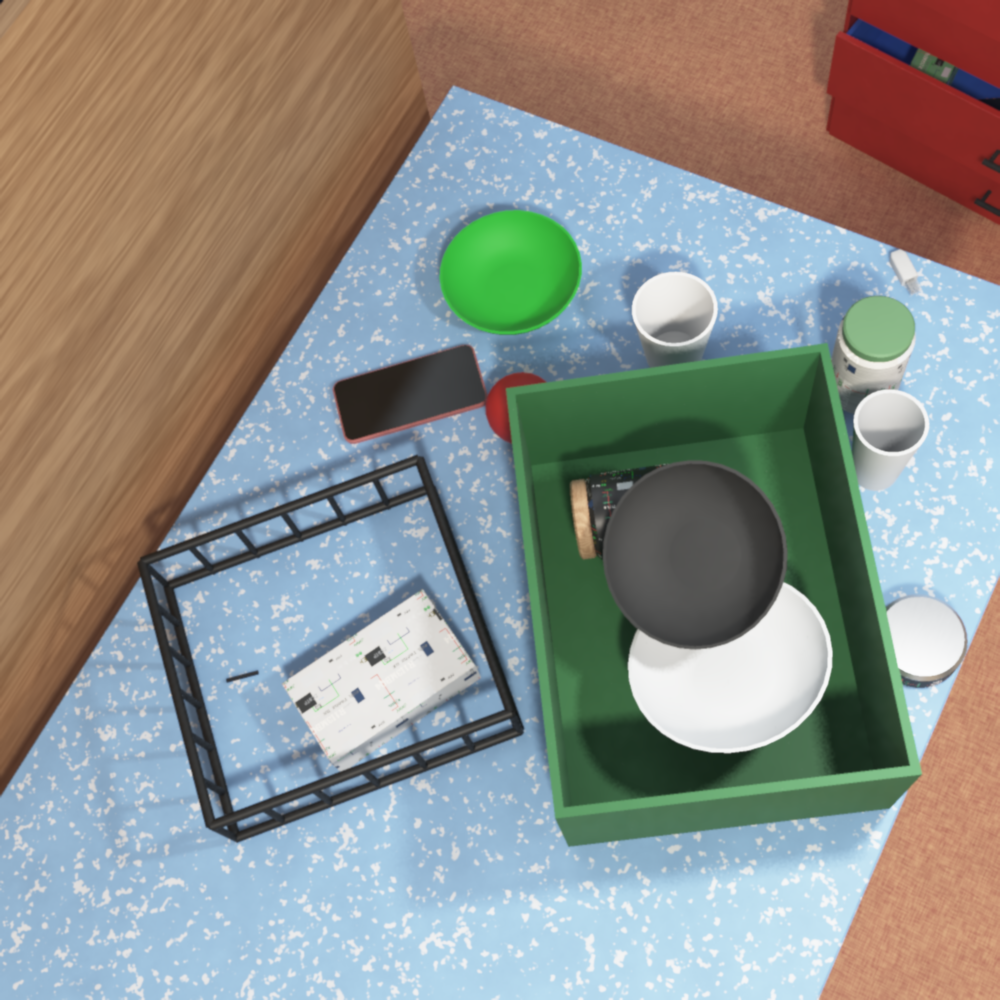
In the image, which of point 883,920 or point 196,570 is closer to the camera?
point 196,570

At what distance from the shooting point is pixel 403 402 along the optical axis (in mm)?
1462

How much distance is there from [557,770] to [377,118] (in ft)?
2.792

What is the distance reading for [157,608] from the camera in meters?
1.321

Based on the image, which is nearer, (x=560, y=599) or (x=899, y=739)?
(x=899, y=739)

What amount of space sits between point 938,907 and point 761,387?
1107 mm

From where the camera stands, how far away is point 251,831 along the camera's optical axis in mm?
1303

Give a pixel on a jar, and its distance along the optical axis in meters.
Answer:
(872, 349), 1.291 meters

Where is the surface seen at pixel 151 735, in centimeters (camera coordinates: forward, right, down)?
(136.3, -35.0, 23.6)

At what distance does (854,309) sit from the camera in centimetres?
130.9

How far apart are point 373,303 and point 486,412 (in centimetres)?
21.6

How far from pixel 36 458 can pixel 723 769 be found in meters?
0.711

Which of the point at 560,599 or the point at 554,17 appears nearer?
the point at 560,599

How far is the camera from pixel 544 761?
1309 millimetres

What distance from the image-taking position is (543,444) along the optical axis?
1378mm

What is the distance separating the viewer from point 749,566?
122.0cm

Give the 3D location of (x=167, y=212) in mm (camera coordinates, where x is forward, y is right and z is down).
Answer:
(1305, -319, -276)

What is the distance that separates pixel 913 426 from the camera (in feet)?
4.296

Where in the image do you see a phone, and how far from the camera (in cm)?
(409, 394), 146.5 cm
